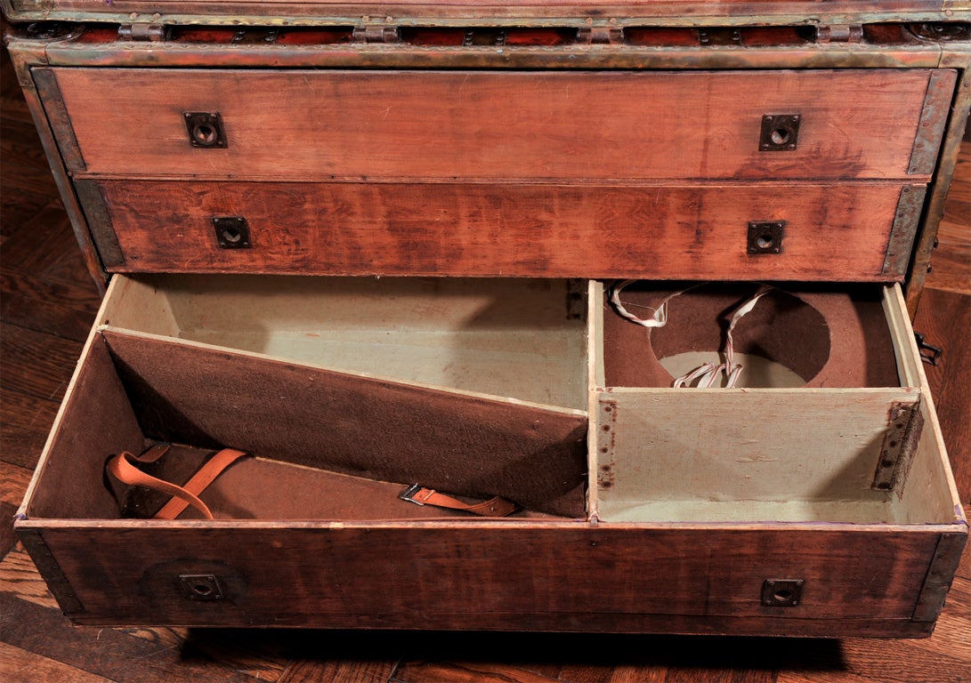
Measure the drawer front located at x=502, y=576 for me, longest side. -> My estimate is 90 centimeters.
